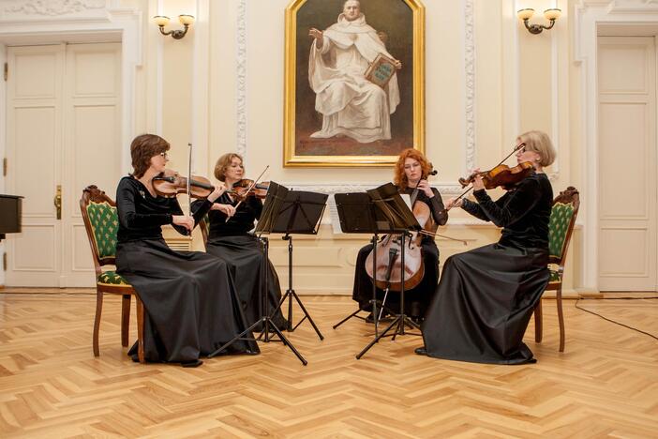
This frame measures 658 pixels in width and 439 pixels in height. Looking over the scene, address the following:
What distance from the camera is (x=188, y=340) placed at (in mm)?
2926

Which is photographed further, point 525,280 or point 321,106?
point 321,106

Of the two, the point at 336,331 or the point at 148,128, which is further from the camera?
the point at 148,128

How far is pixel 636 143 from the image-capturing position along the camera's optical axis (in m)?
5.92

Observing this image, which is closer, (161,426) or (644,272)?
(161,426)

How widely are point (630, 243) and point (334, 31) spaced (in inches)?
156

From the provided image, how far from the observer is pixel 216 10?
5.69 meters

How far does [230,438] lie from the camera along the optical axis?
6.31 feet

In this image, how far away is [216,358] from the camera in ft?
9.95

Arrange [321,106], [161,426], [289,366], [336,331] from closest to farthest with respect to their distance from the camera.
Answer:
1. [161,426]
2. [289,366]
3. [336,331]
4. [321,106]

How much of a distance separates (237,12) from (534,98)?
323 cm

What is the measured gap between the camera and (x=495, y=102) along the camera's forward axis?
219 inches

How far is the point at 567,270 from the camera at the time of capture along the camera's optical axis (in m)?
5.55

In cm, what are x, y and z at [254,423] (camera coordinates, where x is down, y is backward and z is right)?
(79, -207, -29)

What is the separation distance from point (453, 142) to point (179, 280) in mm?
3564

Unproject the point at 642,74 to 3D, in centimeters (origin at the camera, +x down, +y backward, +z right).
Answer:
(-160, -591, 346)

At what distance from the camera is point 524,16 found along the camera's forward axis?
5426mm

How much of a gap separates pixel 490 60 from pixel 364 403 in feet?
14.3

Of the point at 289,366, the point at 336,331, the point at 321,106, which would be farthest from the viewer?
the point at 321,106

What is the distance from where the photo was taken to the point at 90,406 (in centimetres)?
225

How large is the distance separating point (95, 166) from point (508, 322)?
4.98m

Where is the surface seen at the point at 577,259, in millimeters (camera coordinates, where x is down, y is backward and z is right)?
(414, -5570, 2588)

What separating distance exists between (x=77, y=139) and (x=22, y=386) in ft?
14.1
